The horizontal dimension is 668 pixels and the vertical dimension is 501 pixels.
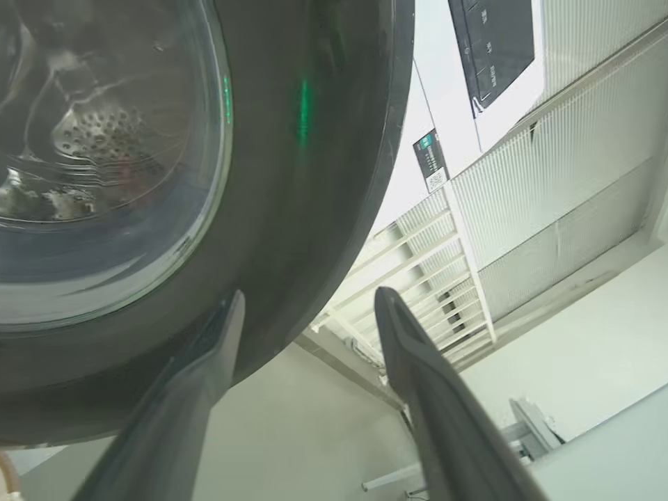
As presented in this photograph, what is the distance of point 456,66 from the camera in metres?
0.286

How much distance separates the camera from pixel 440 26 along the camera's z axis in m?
0.258

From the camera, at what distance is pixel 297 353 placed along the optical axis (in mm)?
1760

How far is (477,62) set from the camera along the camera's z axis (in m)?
0.293
